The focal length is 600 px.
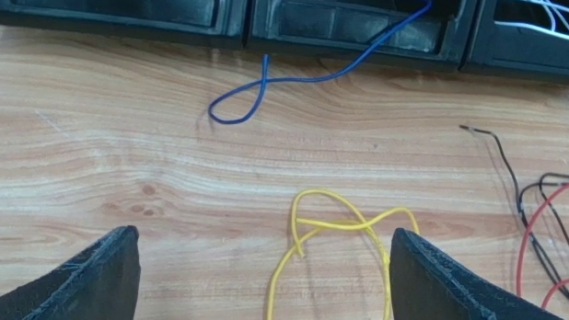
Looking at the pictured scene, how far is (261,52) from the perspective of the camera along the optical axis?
0.30 meters

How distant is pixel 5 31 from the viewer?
11.52 inches

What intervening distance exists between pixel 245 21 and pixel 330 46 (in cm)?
4.6

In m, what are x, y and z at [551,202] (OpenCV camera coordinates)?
(0.150, 0.024, 0.338)

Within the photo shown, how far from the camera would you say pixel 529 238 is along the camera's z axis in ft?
1.05

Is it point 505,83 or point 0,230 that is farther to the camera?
point 505,83

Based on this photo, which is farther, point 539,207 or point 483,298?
point 539,207

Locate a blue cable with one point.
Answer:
(256, 89)

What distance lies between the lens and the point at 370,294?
276 millimetres

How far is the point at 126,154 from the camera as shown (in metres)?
0.28

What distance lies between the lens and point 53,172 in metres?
0.26

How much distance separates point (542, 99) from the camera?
1.249 feet

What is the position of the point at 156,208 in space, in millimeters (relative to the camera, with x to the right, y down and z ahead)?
(-58, 22, 268)

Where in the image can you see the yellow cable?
[273, 304]

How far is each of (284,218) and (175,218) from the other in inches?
2.03

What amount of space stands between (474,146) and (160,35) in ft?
0.61

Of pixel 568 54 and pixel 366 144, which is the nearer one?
pixel 366 144

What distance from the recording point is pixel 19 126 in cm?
26.9

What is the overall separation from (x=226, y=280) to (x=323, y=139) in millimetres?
96
